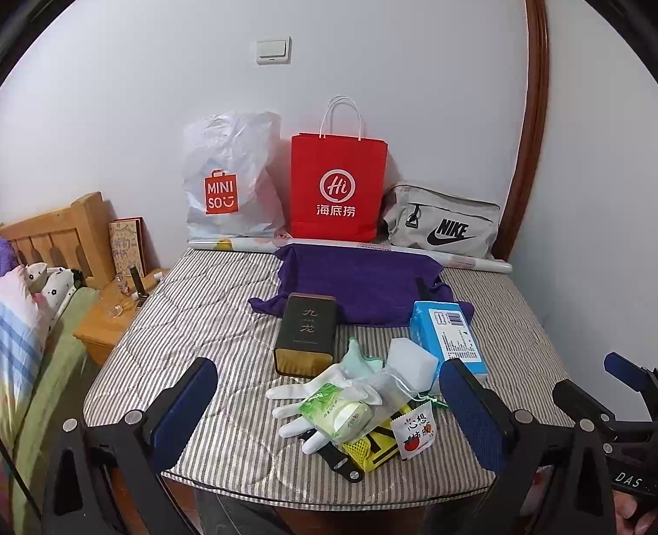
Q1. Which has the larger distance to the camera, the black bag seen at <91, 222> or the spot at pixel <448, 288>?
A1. not in the image

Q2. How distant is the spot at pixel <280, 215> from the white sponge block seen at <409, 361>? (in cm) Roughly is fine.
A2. 49 cm

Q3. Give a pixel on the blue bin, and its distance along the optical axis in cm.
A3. not in view

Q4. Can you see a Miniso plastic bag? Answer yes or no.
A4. yes

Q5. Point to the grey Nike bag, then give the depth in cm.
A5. <442, 222>, 64 cm

